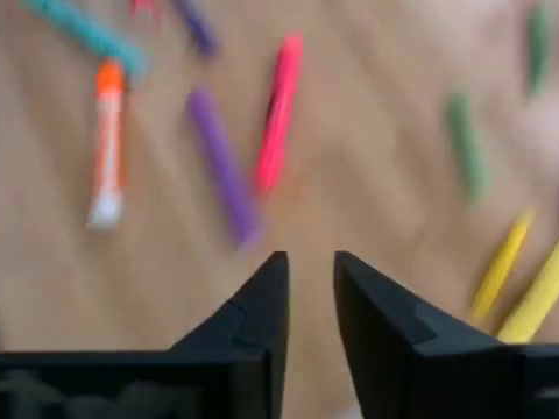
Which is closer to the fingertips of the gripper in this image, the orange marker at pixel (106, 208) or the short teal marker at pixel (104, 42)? orange marker
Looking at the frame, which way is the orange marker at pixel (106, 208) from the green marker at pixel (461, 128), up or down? down
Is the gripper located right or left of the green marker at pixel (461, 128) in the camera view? left
